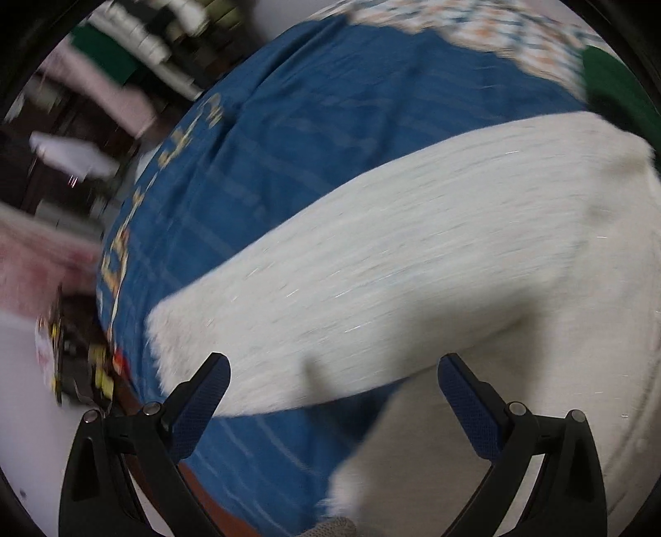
Depth to the spot at 186,288, please. (in inches) -> 8.8 in
What's the depth to the white garment at 413,256 (inches)? -> 6.2 in
what is distance of the spot at 489,233 to the camera
(in inches) -> 5.7 in
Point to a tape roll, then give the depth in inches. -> Not in frame
